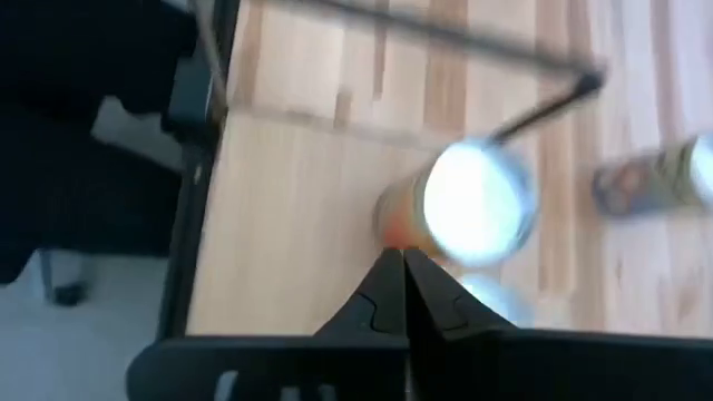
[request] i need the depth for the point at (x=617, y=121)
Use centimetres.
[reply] I'd say 42.4 centimetres.
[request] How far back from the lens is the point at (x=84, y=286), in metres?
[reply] About 0.878 metres.
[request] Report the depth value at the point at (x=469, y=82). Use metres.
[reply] Maybe 0.381 metres.
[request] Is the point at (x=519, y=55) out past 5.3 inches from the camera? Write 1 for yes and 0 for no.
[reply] 1
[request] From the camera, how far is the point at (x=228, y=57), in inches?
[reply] Looks like 12.7 inches.
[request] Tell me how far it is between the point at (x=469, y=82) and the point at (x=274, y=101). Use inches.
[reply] I get 8.0 inches.
